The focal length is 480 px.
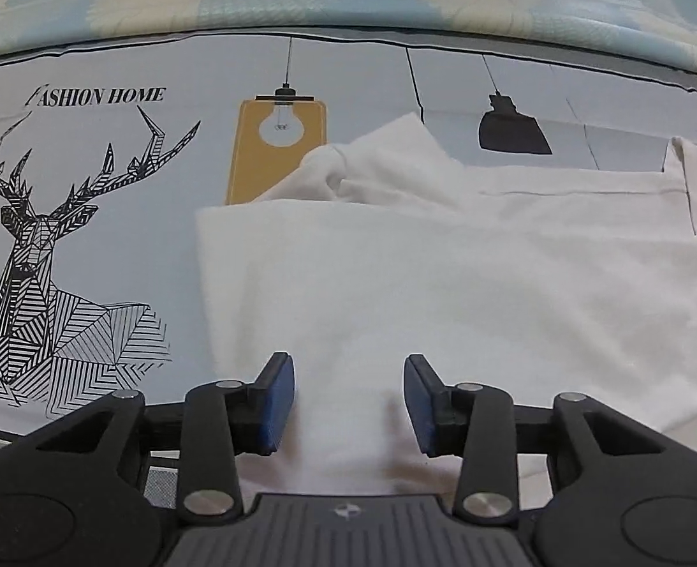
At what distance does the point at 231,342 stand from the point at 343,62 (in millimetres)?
236

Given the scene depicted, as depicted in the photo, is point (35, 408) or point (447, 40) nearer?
point (35, 408)

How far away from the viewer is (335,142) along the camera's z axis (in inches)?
11.78

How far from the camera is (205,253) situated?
0.243 metres

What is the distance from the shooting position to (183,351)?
227 mm

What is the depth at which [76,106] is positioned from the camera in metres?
0.300

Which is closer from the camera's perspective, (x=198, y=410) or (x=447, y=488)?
(x=198, y=410)

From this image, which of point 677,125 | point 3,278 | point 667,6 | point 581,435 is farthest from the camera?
point 667,6

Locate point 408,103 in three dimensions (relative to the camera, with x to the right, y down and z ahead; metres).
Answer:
(0.043, -0.129, 0.323)

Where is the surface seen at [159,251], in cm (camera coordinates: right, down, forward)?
(-10.6, -1.7, 25.2)

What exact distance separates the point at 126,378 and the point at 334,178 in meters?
0.152

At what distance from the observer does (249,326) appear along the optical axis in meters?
0.227

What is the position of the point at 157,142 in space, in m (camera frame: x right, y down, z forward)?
(-0.127, -0.092, 0.288)

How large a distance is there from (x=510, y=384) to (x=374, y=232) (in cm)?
10.6

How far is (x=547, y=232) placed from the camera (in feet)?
0.910

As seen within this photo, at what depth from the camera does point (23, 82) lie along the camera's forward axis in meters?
0.313

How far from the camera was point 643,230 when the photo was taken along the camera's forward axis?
0.942 ft

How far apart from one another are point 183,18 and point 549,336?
370mm

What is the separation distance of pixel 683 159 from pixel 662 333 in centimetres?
17.8

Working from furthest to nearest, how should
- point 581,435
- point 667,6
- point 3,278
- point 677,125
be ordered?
point 667,6 > point 677,125 > point 3,278 > point 581,435

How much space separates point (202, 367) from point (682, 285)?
0.301 m

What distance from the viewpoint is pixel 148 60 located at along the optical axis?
0.327 metres

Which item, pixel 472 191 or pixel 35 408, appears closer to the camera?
pixel 35 408
